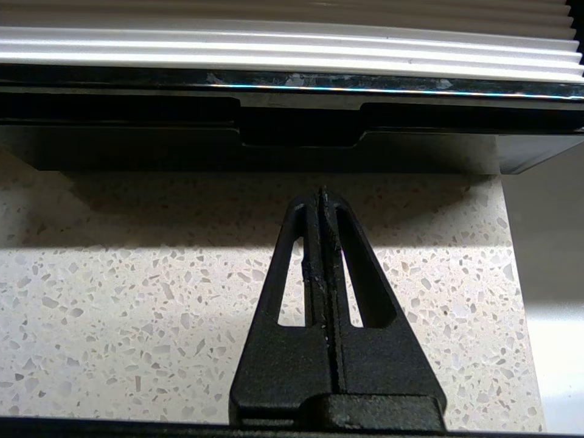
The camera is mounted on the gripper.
how far between the speckled tabletop at (x=78, y=317) and the box at (x=272, y=131)
Use inches.
They're about 4.5 inches apart.
Let me know the depth of the box at (x=272, y=131). Use inches.
5.9 inches or so.
Is the speckled tabletop at (x=78, y=317) out past 4.4 inches from the camera? True or false?
true
Looking at this photo, what's the depth of point (x=161, y=39)? Use inches.
I'd say 5.1 inches.
Farther one, point (x=257, y=73) or point (x=42, y=173)?
My answer is point (x=42, y=173).
Which is the more faraway one, point (x=417, y=279) or point (x=81, y=403)?
Point (x=417, y=279) is deeper.
Between point (x=81, y=403) and point (x=417, y=279), what's the distance? Use inches.
6.0 inches or so.
Tell me the distance from the viewpoint to point (x=293, y=387). Use inches.
Roughly 2.8 inches.
